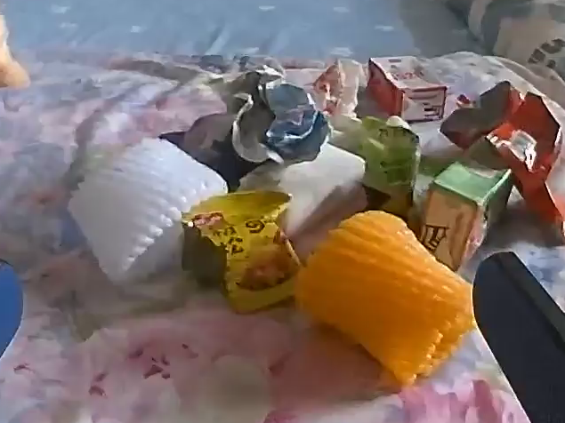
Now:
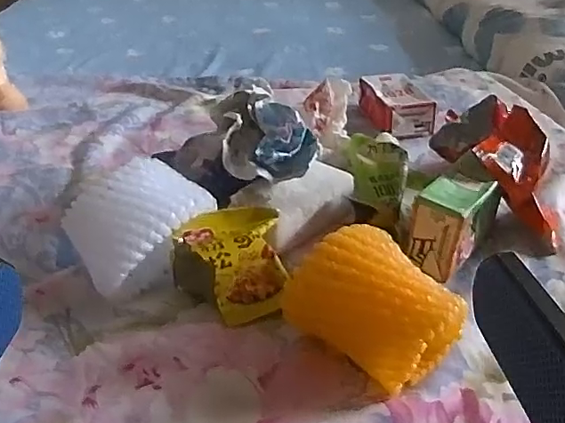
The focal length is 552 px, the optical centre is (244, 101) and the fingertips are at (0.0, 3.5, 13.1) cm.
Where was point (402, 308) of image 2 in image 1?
[418, 297]
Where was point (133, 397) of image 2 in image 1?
[142, 386]
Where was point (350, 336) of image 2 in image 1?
[363, 325]
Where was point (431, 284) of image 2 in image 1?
[446, 273]
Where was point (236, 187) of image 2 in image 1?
[246, 170]
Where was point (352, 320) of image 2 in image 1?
[366, 308]
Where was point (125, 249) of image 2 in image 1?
[134, 232]
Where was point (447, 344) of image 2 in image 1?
[460, 334]
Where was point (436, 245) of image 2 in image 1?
[449, 233]
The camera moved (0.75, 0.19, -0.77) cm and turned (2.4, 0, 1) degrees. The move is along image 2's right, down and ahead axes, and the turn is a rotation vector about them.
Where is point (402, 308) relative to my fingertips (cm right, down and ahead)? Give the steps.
Same point in image 1: (418, 297)
Lens distortion: too large to triangulate
Depth ~ 22.2 cm
Right of the camera ~ 6.9 cm
Down from the camera ~ 9.1 cm
From the fingertips = (right, down, depth) - fingertips = (6.9, 9.1, 22.2) - (0.0, 3.5, 13.1) = (6.9, 5.6, 9.1) cm
Is that point where the fingertips would close? no
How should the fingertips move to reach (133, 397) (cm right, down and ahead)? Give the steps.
Same point in image 1: (142, 386)
Lens distortion: too large to triangulate
Depth ~ 23.3 cm
Right of the camera ~ -5.3 cm
Down from the camera ~ 14.2 cm
From the fingertips = (right, down, depth) - fingertips = (-5.3, 14.2, 23.3) - (0.0, 3.5, 13.1) = (-5.3, 10.7, 10.2) cm
Is that point where the fingertips would close? no
